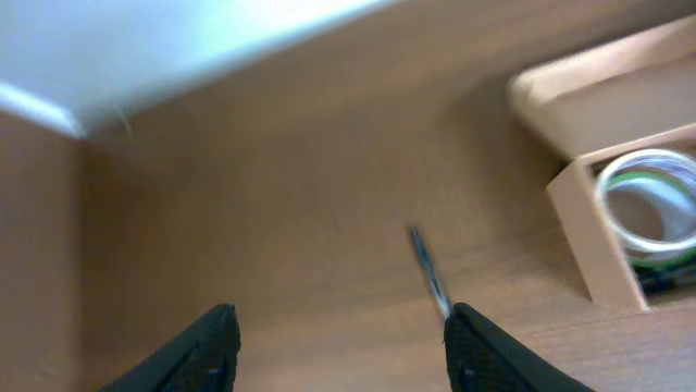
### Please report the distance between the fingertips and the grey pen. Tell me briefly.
33.7 cm.

